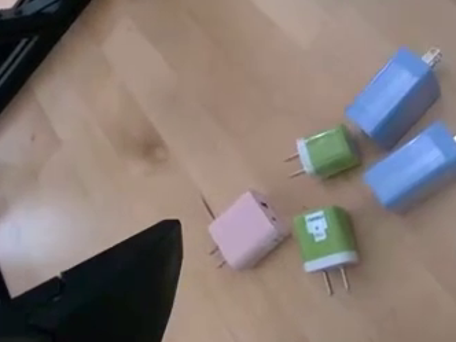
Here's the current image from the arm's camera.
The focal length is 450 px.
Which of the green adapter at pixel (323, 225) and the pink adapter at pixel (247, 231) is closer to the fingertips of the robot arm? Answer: green adapter
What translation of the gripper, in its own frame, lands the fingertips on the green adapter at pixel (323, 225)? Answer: right: 13 mm; down: 83 mm; forward: 159 mm
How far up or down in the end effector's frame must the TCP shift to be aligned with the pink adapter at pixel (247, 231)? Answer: down: 101 mm
